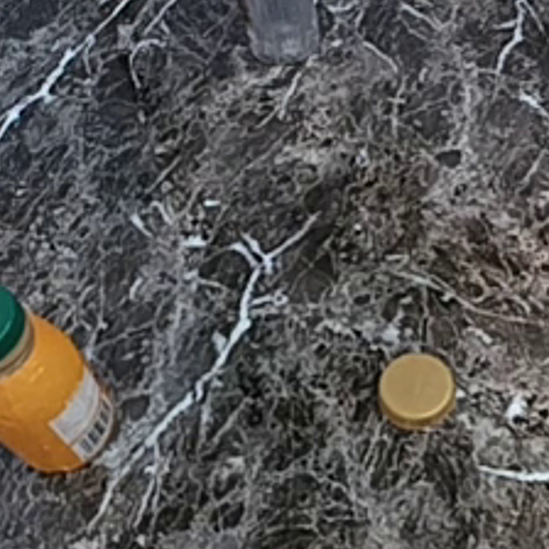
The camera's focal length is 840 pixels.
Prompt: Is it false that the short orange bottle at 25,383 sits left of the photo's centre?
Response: no

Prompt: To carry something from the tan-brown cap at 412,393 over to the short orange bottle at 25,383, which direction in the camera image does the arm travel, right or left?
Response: left

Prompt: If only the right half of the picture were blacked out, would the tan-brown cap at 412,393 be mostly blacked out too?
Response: yes

